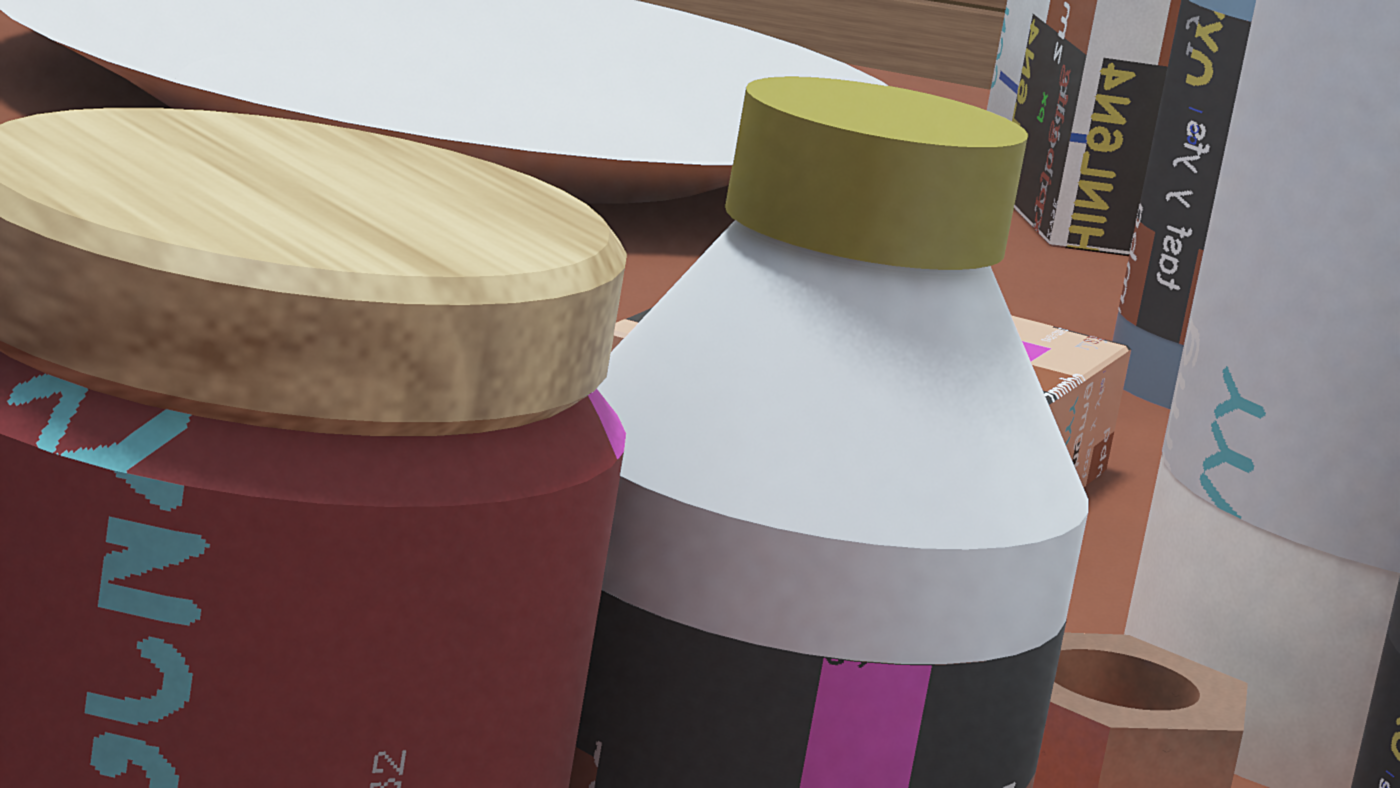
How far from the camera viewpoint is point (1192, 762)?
20.03 inches

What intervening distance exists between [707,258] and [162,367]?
7.8cm

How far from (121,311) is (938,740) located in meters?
0.10

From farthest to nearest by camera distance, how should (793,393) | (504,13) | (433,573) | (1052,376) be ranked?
(504,13), (1052,376), (793,393), (433,573)

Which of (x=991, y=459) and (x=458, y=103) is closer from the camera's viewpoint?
(x=991, y=459)

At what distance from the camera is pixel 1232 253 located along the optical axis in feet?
1.80

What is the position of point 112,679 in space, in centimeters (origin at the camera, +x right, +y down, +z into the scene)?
(-5.3, 2.6, 30.9)

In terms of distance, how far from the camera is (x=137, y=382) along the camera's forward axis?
0.30 meters

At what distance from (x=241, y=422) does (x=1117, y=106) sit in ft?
2.03

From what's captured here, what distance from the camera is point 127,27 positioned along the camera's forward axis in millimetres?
939

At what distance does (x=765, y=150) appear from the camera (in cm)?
35.4

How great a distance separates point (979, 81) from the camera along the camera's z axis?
6.237 feet

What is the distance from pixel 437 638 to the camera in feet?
1.03

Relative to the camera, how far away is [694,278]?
0.36m

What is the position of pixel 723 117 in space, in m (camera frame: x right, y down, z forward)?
(0.007, -0.078, 0.969)

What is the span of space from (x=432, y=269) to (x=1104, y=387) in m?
0.39

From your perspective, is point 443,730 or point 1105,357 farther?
point 1105,357
